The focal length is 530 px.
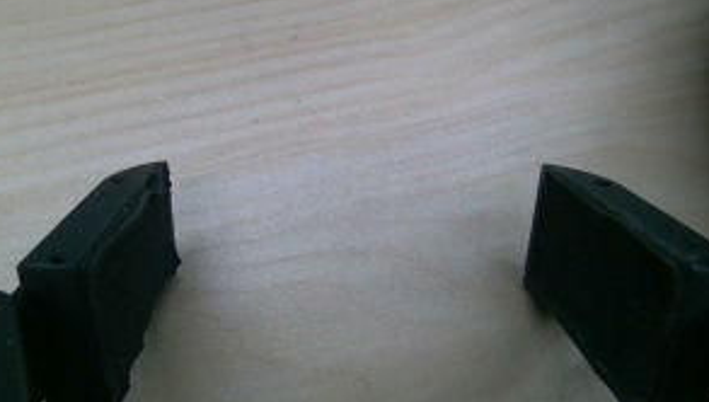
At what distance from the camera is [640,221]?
0.075 metres

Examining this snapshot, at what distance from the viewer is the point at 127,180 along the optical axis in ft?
0.276

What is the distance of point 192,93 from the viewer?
125mm

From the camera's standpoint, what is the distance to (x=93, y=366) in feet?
0.216

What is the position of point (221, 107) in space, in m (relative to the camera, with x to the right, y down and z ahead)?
(-0.032, -0.023, 0.124)

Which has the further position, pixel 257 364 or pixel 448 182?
pixel 448 182

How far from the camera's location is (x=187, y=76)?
0.127 meters

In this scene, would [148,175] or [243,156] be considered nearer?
[148,175]

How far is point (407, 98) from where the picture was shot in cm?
12.9

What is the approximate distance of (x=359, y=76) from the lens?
13.1 centimetres

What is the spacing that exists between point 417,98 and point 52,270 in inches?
3.59

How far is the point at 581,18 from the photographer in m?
0.144

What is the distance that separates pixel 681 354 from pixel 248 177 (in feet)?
0.272

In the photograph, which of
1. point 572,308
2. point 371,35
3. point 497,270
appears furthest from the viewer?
point 371,35

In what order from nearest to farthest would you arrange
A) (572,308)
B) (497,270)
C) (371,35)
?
1. (572,308)
2. (497,270)
3. (371,35)

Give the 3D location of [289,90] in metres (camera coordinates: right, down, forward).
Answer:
(-0.016, -0.027, 0.127)

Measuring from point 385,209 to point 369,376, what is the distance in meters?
0.035

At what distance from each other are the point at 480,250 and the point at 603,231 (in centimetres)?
3.6

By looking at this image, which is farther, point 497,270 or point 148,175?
point 497,270

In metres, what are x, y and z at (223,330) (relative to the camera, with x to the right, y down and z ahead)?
(-0.026, 0.025, 0.101)

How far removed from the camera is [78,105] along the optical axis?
0.121 metres

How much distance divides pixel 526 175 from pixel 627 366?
0.054 meters

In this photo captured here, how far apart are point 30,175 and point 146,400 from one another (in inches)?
2.27
